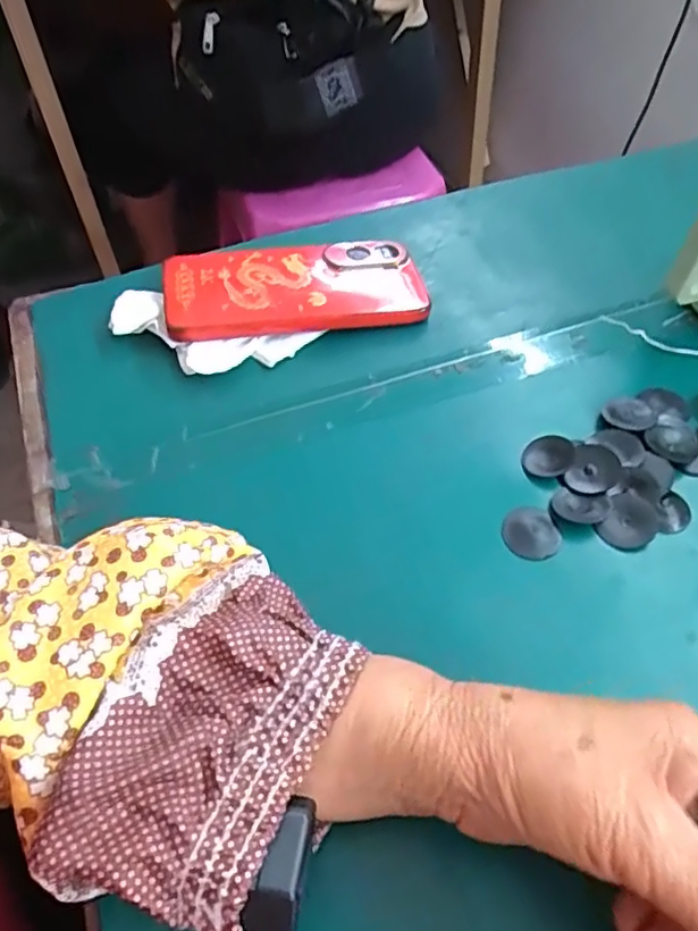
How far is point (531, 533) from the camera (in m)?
0.322
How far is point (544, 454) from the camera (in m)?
0.345
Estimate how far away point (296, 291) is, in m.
0.411
